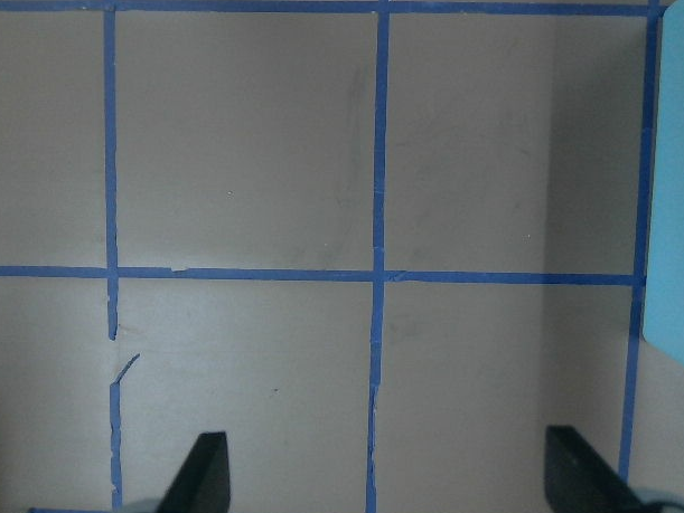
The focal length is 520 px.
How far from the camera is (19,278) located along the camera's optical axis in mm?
489

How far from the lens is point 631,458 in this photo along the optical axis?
0.50m

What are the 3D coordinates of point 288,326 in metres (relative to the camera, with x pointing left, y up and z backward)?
(0.051, -0.066, -0.490)

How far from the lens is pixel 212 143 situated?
0.47m

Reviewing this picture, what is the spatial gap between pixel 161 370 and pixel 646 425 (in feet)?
1.53

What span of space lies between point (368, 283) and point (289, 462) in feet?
0.63

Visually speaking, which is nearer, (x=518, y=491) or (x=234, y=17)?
(x=234, y=17)

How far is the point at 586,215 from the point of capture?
1.550 ft

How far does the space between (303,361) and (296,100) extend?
24.3 centimetres

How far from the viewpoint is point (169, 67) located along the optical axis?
46.6 cm

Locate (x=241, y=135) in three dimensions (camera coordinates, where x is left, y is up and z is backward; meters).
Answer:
(0.092, 0.110, -0.471)

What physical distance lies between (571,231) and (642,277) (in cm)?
8.0

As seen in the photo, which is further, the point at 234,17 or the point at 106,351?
the point at 106,351

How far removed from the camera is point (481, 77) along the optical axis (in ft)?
1.51

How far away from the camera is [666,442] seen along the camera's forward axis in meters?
0.49

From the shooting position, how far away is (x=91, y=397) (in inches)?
19.70

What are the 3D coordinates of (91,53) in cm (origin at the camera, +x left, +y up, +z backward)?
(22.6, 18.4, -46.6)

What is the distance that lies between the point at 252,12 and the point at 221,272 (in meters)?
0.24

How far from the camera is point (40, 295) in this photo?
1.609ft

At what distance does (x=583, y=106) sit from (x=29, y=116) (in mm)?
504
